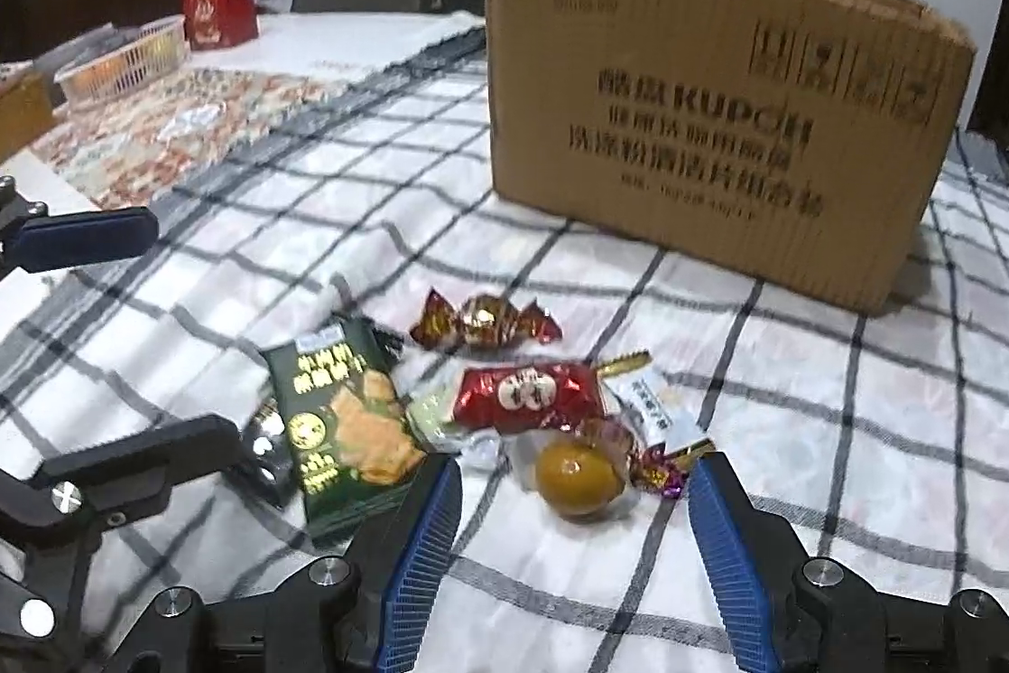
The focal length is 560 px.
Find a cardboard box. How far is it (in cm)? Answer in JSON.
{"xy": [735, 109], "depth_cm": 22.8}
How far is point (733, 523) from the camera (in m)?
0.093
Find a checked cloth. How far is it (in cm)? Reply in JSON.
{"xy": [950, 440], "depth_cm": 20.5}
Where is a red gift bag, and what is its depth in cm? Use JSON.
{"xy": [217, 4], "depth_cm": 67.3}
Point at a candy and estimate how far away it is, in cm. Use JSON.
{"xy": [488, 322], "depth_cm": 23.4}
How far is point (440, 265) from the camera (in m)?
0.285
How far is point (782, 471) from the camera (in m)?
0.198
